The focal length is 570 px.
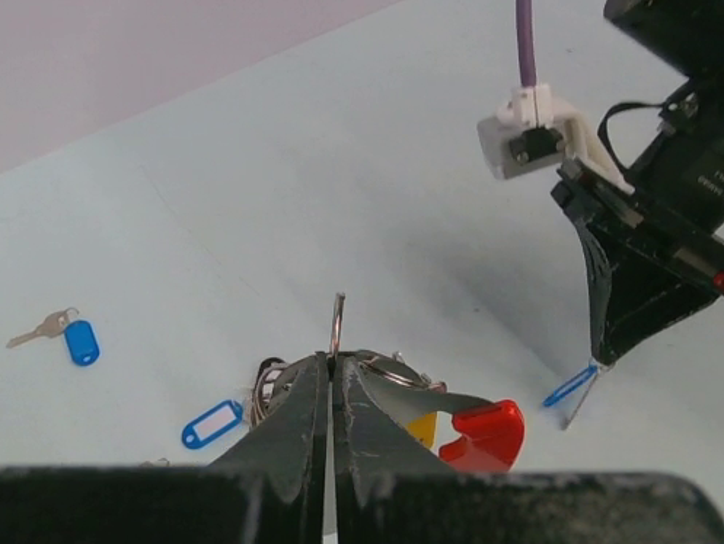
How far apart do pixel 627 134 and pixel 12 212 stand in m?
0.632

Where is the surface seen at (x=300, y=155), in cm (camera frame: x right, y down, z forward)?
(-6.5, -12.1, 60.0)

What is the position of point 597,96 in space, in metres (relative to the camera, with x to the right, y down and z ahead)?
(0.260, -0.193, 0.648)

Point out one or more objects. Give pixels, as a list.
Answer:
- keyring (491, 426)

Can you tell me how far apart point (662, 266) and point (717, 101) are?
0.087 metres

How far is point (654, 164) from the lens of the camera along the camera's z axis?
0.311 metres

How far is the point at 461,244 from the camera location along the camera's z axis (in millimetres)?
513

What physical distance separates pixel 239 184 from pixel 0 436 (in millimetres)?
307

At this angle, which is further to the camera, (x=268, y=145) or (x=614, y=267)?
(x=268, y=145)

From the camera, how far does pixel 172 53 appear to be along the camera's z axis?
641 millimetres

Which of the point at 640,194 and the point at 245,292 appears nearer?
the point at 640,194

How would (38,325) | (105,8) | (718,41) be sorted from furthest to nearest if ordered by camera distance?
(105,8) > (38,325) > (718,41)

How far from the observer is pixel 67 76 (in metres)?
0.585

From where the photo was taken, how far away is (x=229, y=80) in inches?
27.26

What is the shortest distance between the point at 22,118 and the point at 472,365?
0.515 metres

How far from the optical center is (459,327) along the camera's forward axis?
456 millimetres

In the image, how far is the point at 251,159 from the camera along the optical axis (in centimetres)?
59.8

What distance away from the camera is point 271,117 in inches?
25.30
